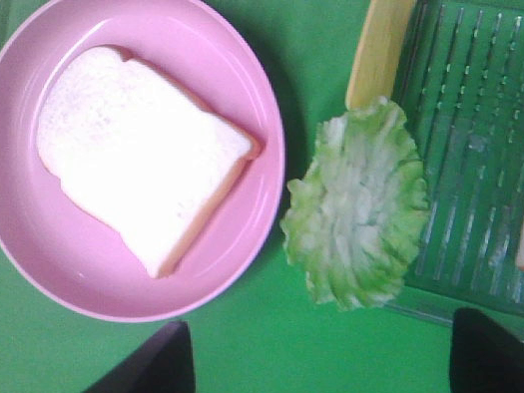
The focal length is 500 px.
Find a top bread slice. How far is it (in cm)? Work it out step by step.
Pixel: (138, 152)
Edge pixels: (48, 94), (211, 213)
Size in the image = sqrt((211 - 48)^2 + (213 - 94)^2) = 202 px
Physical size ≈ 13.5 cm
Distance = focal length * physical size / size in the image = 500 * 13.5 / 202 = 33.4 cm
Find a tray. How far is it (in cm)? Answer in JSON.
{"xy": [477, 65], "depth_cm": 30.0}
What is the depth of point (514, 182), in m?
0.295
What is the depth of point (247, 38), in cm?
32.5
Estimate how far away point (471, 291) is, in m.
0.302
